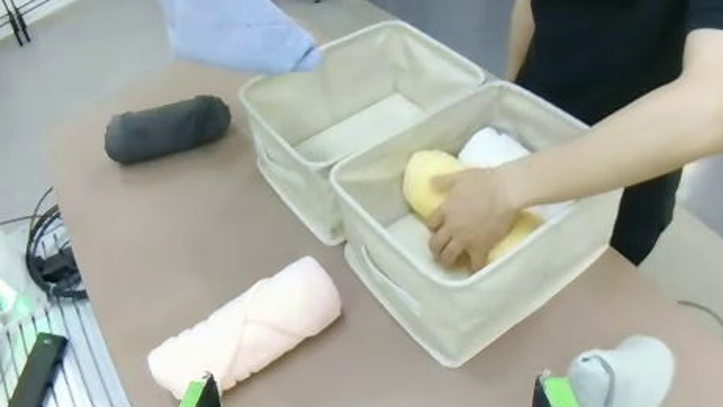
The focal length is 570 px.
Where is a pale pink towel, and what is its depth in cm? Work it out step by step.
Pixel: (287, 309)
Edge pixels: (163, 387), (331, 280)
Span in the image = √((331 - 163)² + (387 - 280)²) = 199 px
Real span ≈ 21.6 cm
Depth = focal length · real span / span in the image = 570 · 21.6 / 199 = 61.9 cm
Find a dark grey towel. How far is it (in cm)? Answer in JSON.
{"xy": [154, 133], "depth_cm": 85.3}
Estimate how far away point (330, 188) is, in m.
0.656
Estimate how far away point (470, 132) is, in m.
0.728
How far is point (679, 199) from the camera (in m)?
1.855
